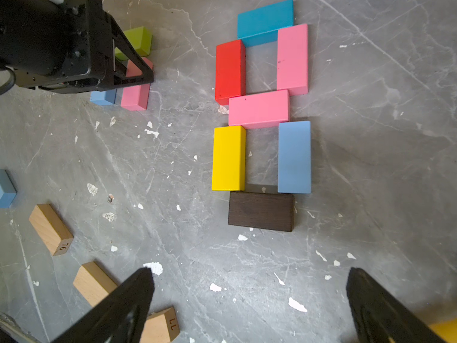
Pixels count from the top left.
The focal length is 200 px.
Which side of the light blue block located at (294, 159), right or left in the camera view, faces away from the plain tan wood block located at (56, 235)? right
Scanning this photo from bottom to top, which of the plain tan wood block located at (56, 235) or the pink block located at (292, 36) do you reach last? the pink block
If the plain tan wood block located at (56, 235) and the dark brown wooden block located at (258, 210) traded places, would the dark brown wooden block located at (258, 210) end up to the left or right of the plain tan wood block located at (56, 235)? left
Should someone who says the pink block located at (292, 36) appears right of the gripper in the wrist camera view be corrected? no
